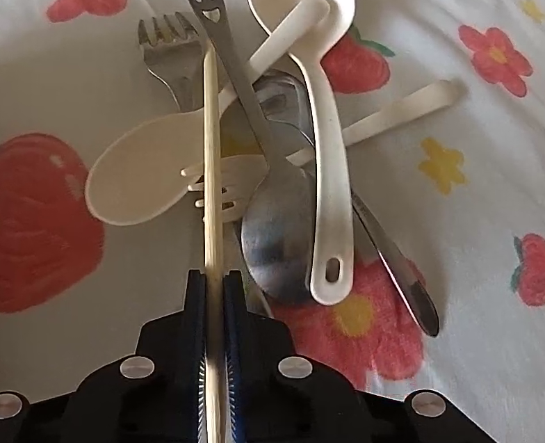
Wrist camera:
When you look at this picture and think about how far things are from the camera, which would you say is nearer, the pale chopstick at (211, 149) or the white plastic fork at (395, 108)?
the pale chopstick

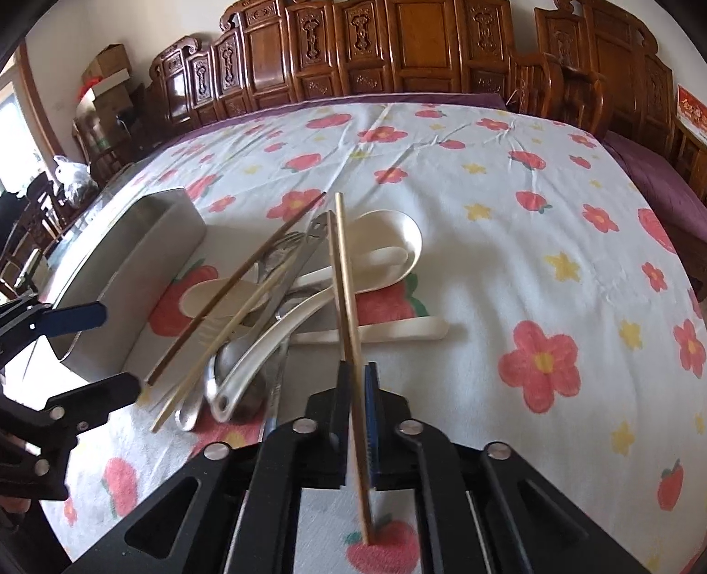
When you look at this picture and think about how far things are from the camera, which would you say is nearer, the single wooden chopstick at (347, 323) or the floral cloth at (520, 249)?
the single wooden chopstick

